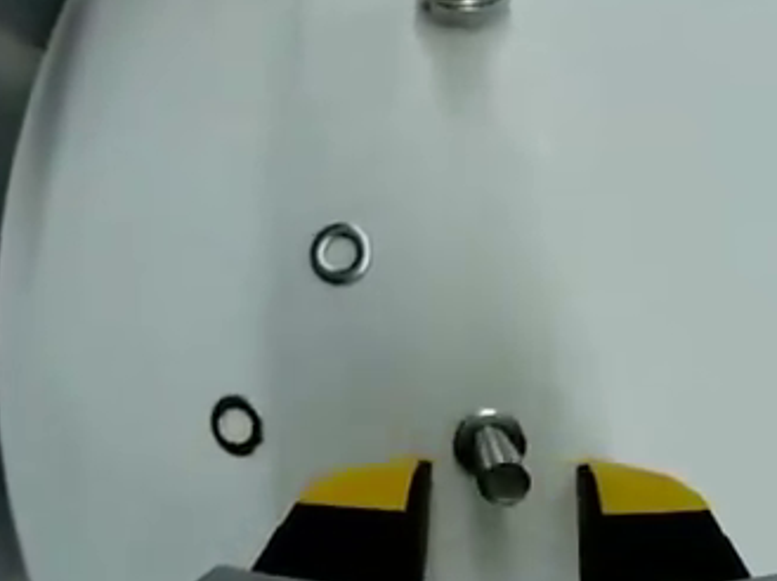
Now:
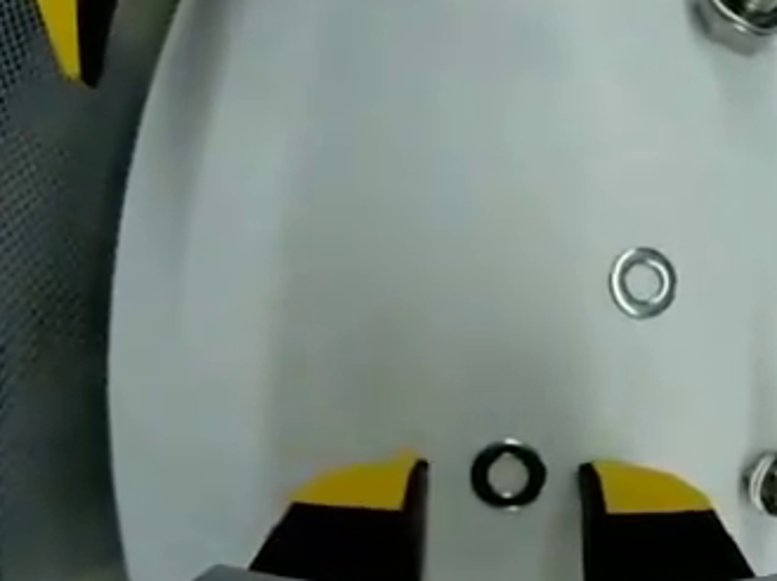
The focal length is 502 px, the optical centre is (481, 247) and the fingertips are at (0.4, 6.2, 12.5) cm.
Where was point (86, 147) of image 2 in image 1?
out of view
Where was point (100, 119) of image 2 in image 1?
out of view
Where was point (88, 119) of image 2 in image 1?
out of view
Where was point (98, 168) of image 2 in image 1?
out of view
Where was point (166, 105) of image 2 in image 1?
[28, 153]
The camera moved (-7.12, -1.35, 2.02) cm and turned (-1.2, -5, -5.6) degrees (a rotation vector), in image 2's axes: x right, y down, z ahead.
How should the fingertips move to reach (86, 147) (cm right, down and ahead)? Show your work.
Match in image 1: out of view, so can't triangulate
Depth by eye ≈ 13.8 cm
Right of the camera ≈ -14.4 cm
Down from the camera ≈ -3.6 cm
From the fingertips = (right, down, depth) - fingertips = (-14.4, -3.6, 13.8) - (0.4, 6.2, 12.5) = (-14.8, -9.8, 1.3) cm
Would the fingertips close on that exact spot? no
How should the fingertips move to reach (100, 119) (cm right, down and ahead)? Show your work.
Match in image 1: out of view, so can't triangulate
Depth by eye ≈ 14.4 cm
Right of the camera ≈ -14.4 cm
Down from the camera ≈ -4.8 cm
From the fingertips = (right, down, depth) - fingertips = (-14.4, -4.8, 14.4) - (0.4, 6.2, 12.5) = (-14.8, -11.0, 1.9) cm
Would the fingertips close on that exact spot? no
